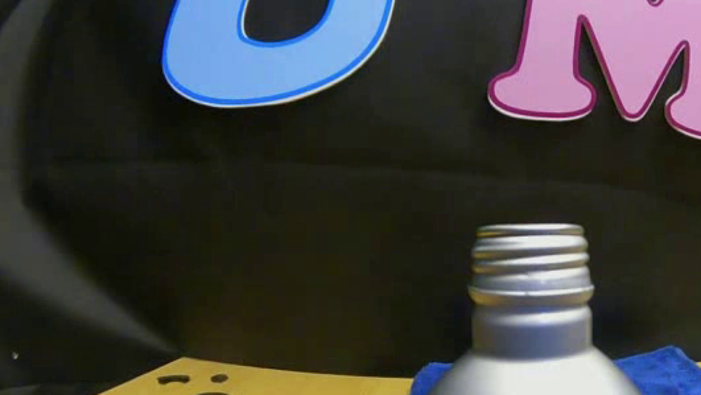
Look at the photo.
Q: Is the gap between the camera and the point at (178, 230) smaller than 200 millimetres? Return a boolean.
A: false
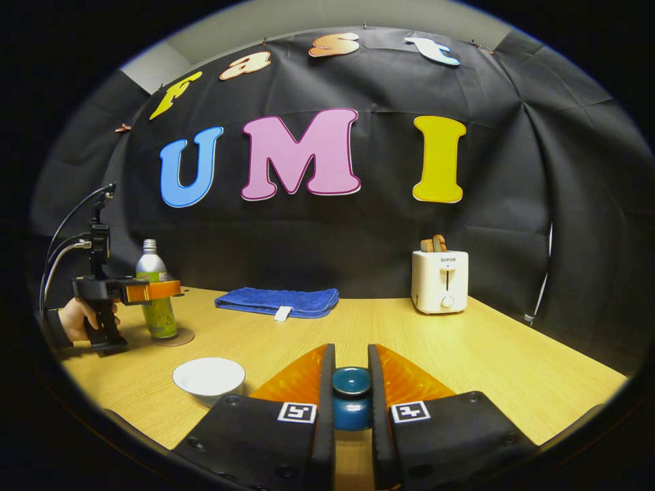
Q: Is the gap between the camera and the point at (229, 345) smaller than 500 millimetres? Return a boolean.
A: true
